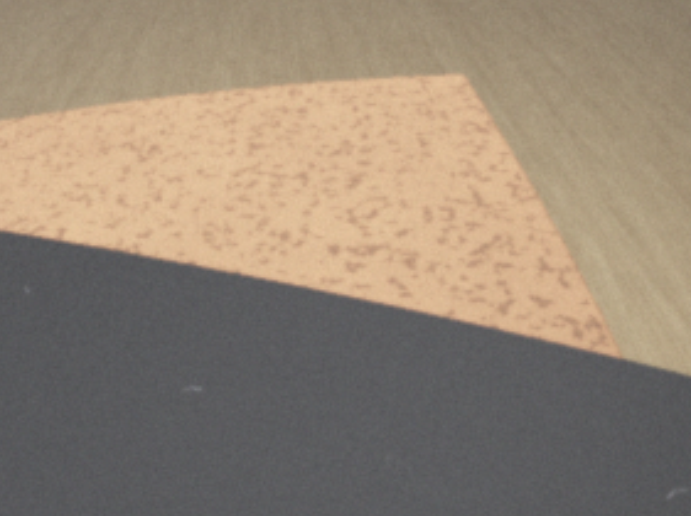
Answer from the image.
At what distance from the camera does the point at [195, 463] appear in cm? 15.5 centimetres
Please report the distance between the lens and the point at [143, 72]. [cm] 233.7 centimetres
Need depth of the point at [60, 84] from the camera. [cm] 232.1 centimetres
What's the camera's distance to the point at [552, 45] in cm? 240.7 centimetres
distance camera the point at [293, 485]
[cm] 15.0 centimetres
